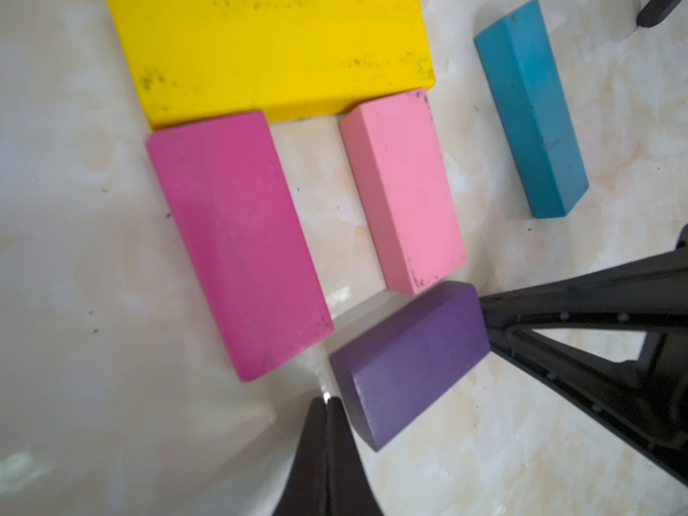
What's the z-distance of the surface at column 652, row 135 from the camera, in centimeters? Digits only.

23.3

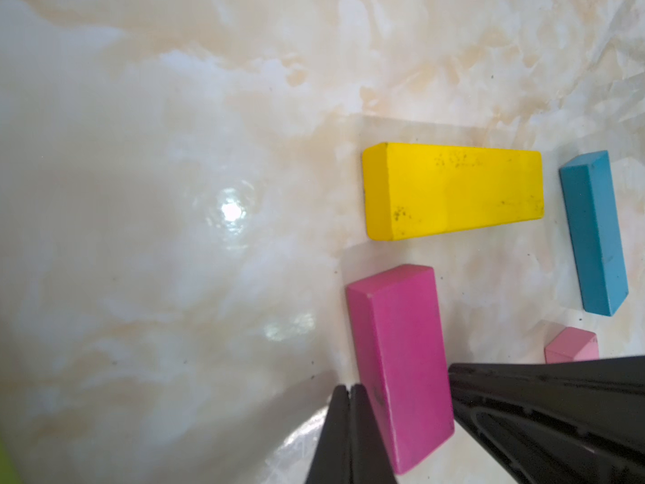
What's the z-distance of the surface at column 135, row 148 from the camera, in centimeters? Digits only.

7.7

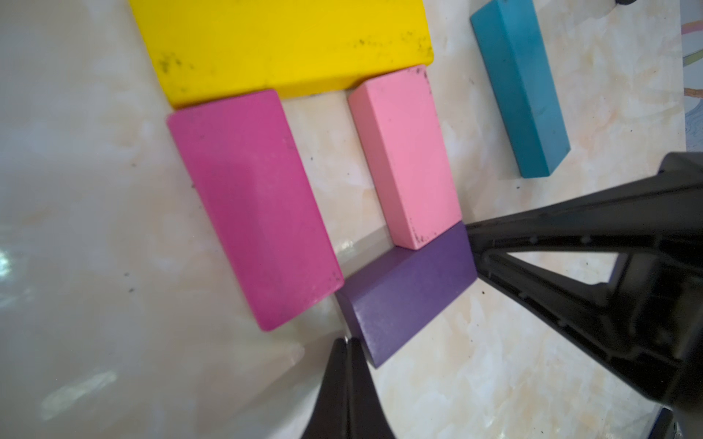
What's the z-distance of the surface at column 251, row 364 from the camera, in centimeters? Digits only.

8.1

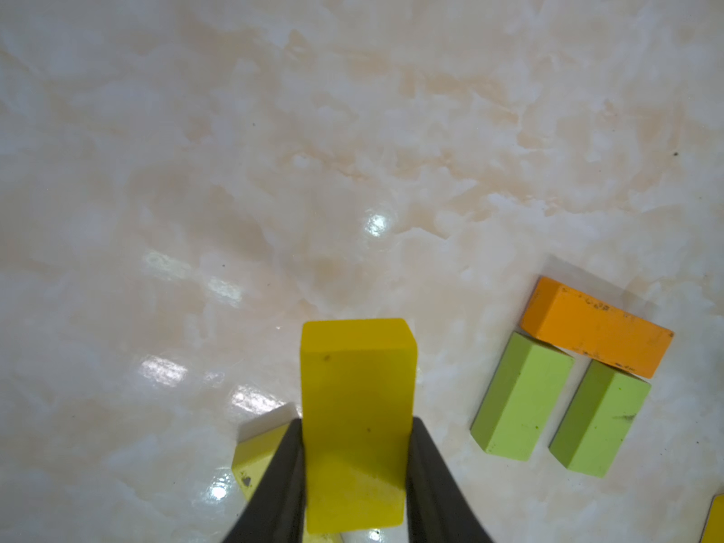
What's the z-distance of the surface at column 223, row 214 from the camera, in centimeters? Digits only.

12.3

